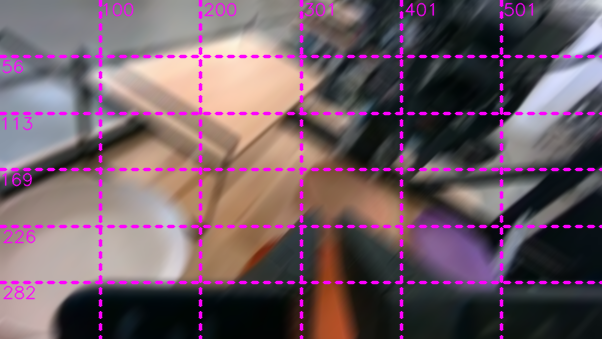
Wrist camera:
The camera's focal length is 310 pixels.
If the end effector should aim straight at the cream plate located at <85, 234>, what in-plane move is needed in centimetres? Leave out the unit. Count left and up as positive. 27.4, -14.0
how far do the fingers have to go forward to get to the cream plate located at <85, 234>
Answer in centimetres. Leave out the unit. 21.9
